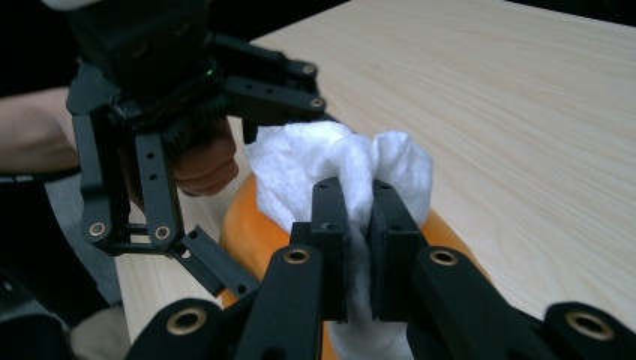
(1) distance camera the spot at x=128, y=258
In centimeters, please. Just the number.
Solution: 26.5
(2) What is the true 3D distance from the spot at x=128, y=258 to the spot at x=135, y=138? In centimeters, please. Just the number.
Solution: 16.6
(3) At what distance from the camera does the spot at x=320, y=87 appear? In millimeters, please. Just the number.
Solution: 396
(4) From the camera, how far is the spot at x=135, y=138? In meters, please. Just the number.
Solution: 0.142
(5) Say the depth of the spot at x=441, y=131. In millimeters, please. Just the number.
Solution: 308
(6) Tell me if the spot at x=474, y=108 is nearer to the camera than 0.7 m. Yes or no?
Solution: yes
